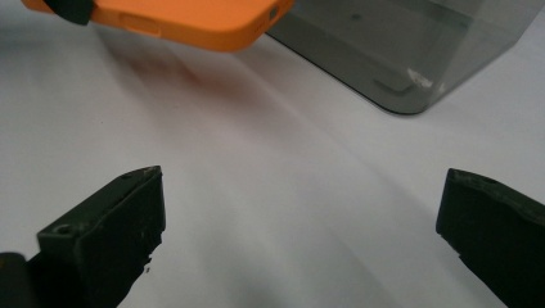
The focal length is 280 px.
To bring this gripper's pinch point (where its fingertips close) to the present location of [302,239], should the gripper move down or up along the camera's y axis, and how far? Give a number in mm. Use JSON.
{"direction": "down", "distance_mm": 34}

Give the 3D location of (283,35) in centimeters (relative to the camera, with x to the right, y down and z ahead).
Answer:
(1.0, -10.4, 24.4)

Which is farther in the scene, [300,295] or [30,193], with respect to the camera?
[30,193]

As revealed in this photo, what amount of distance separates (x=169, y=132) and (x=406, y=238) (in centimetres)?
14.6

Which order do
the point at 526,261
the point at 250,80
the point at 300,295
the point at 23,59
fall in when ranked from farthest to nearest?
the point at 23,59 > the point at 250,80 > the point at 300,295 > the point at 526,261

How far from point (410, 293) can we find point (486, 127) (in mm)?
120

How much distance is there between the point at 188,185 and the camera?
0.15 m

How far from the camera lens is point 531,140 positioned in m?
0.17

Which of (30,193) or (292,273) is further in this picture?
(30,193)

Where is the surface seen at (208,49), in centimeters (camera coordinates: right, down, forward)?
(-2.8, -4.7, 12.4)

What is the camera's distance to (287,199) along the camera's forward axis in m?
0.14

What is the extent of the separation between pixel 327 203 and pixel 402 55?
5.87 inches

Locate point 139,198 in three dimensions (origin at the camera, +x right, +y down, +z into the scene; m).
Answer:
(-0.031, 0.010, 0.066)

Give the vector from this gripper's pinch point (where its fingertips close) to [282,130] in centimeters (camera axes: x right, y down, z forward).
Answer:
(-0.3, -2.1, 6.3)

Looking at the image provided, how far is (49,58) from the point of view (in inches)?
9.37

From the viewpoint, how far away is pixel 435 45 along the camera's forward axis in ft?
0.75

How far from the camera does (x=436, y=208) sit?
0.14 metres

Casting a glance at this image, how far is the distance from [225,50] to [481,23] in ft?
0.83

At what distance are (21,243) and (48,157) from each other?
0.187 feet

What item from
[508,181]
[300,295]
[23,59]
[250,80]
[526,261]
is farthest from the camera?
[23,59]

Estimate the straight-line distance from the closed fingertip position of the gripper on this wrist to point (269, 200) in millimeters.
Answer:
39

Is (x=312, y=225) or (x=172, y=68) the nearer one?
(x=312, y=225)

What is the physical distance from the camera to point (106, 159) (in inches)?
6.50

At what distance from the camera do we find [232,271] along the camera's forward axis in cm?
12.4

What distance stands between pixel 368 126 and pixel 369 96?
27 mm

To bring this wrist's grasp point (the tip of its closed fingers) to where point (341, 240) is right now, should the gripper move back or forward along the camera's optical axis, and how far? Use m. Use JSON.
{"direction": "forward", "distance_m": 0.018}

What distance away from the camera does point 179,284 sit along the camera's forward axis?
4.75 inches
